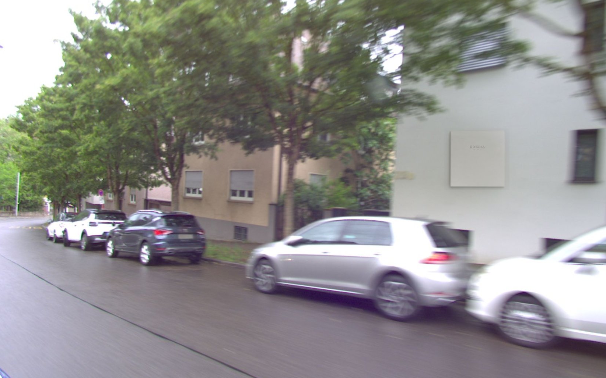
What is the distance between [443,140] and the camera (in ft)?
36.0

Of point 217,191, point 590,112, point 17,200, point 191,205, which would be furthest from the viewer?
point 17,200

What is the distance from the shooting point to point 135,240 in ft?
34.4

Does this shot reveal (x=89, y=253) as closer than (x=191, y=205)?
Yes

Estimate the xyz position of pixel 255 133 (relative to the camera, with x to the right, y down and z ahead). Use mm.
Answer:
(-1517, -1718, 11750)

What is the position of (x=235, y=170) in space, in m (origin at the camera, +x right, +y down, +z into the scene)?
(-3.35, -0.92, 18.21)

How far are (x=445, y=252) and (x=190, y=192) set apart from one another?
66.7 ft

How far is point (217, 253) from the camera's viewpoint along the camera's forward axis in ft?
41.8

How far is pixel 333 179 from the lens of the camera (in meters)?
19.4

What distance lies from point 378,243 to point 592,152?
23.0 ft

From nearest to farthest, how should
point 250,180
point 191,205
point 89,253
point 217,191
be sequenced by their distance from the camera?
point 89,253, point 250,180, point 217,191, point 191,205

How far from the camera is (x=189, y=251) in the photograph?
1024 cm

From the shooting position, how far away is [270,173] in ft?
53.9

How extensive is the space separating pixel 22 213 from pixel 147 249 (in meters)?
80.1

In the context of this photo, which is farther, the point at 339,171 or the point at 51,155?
the point at 51,155

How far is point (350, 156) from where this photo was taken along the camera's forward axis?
1852 centimetres

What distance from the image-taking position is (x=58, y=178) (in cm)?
2772

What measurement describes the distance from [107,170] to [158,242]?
1285cm

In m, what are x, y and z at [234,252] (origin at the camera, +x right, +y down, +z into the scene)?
(-2.54, 2.27, 13.45)

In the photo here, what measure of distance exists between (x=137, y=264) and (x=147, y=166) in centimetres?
759

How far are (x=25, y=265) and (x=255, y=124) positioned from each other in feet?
24.6

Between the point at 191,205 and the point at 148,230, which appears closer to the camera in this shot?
the point at 148,230

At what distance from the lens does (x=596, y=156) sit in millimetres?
8920
